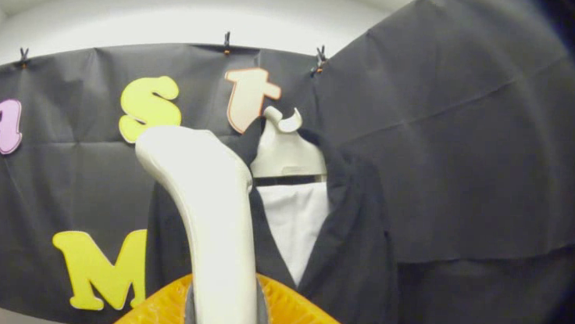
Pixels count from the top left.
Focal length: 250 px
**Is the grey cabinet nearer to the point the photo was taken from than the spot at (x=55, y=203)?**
I don't see a grey cabinet.

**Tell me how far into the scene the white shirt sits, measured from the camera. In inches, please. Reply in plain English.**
About 14.6 inches from the camera.

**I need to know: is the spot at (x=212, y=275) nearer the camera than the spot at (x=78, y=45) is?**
Yes.

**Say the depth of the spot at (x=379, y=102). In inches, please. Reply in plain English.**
Depth: 26.1 inches.

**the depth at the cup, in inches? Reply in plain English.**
I can't tell, because I don't see any cup.

